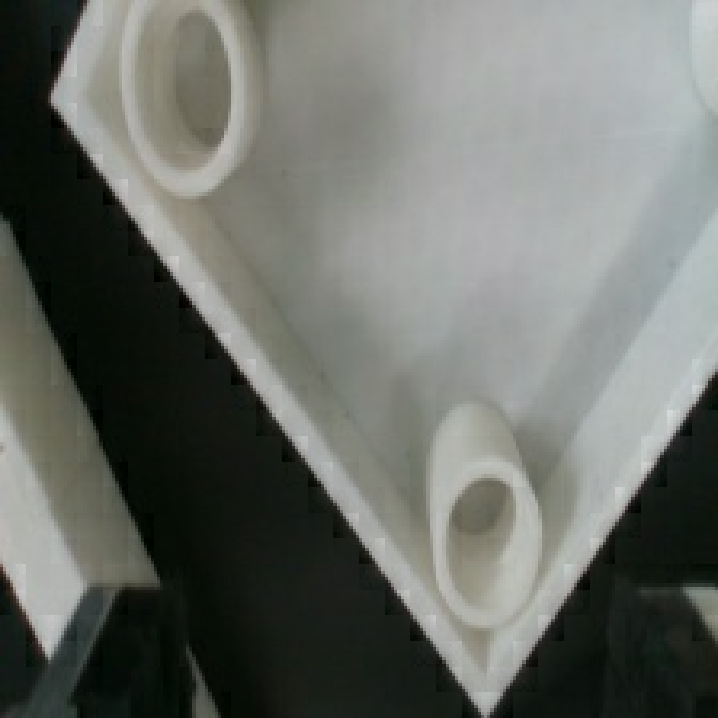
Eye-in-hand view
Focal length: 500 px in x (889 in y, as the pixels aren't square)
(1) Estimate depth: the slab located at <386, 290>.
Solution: Around 6.6 in.
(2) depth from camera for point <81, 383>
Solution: Around 6.9 in.
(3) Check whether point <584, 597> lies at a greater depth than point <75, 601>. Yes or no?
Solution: Yes.
